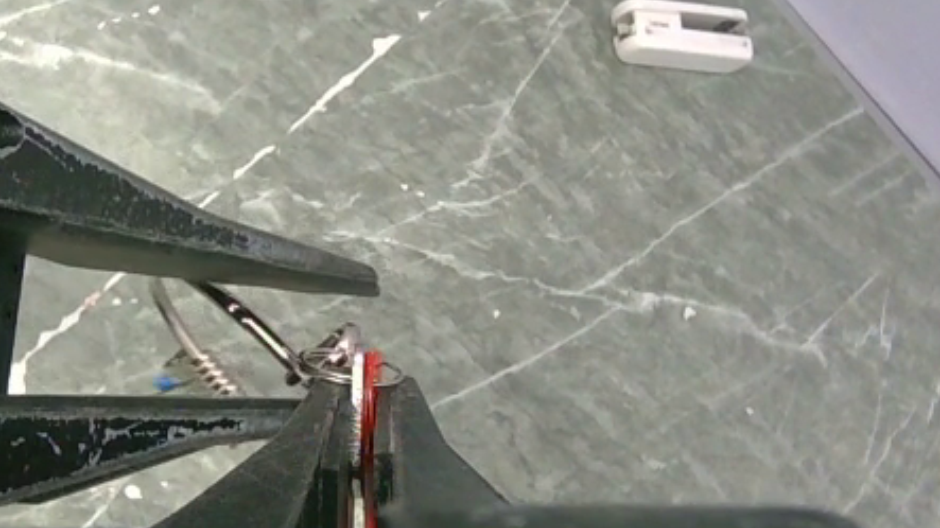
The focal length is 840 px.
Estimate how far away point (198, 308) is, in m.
0.441
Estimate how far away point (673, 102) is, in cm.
58.2
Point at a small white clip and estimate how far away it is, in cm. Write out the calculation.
Location: (660, 32)
Endpoints: (678, 66), (685, 3)
Apparent span = √((685 - 678)² + (66 - 3)²) = 63 px
Actual span ≈ 4.3 cm
Distance = focal length × actual span / apparent span = 840 × 4.3 / 63 = 57.3 cm
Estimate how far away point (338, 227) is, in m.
0.478
